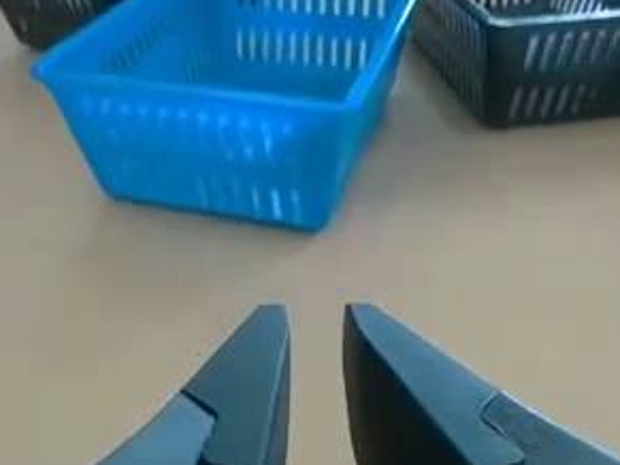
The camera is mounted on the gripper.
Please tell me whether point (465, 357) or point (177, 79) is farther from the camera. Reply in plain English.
My answer is point (177, 79).
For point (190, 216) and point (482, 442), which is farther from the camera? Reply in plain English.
Looks like point (190, 216).
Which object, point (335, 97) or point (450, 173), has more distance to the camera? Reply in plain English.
Point (335, 97) lies farther out.
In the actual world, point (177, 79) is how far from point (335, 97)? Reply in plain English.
It's about 7.7 cm.
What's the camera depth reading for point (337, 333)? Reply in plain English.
It's roughly 20.9 cm from the lens.
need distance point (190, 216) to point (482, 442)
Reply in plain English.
That's roughly 20.3 cm.
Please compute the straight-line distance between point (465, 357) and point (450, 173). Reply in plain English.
Straight line: 9.9 cm.
